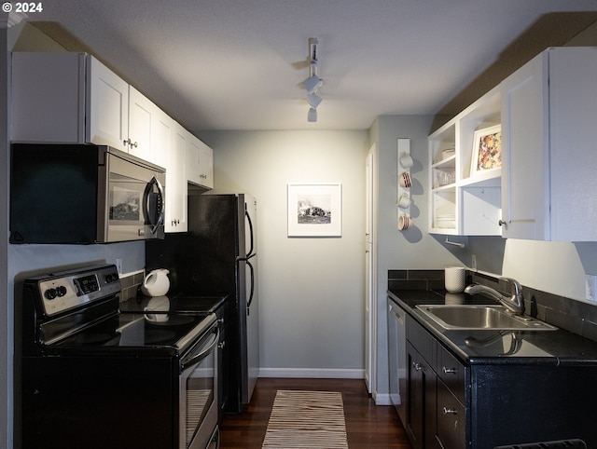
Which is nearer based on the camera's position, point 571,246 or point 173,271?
point 571,246

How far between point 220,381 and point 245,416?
0.47 metres

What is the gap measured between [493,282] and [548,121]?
150 centimetres

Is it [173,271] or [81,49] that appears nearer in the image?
[81,49]

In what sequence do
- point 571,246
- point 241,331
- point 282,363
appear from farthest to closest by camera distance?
point 282,363, point 241,331, point 571,246

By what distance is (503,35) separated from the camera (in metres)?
2.02

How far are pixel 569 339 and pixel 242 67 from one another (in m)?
2.16

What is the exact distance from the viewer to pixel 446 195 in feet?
10.7

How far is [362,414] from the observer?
10.7 feet

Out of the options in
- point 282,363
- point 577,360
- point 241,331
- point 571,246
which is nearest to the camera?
point 577,360

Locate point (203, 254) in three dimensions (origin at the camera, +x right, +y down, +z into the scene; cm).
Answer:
(-72, 23, 322)

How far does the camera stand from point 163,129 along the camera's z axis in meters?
2.77

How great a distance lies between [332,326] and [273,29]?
2.81 meters

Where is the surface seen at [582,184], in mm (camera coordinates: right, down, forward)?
(1139, -159, 1690)

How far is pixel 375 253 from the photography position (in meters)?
3.46

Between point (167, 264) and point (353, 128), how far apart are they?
2051 millimetres

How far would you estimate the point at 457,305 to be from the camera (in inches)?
109

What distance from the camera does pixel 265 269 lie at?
3.99 metres

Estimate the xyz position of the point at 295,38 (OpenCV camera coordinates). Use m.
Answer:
(-0.02, -0.90, 2.04)

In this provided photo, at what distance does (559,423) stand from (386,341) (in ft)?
5.74

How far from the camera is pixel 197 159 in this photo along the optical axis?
3.49m

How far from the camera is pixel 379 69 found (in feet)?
8.02

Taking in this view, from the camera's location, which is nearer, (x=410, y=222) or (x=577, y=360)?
(x=577, y=360)
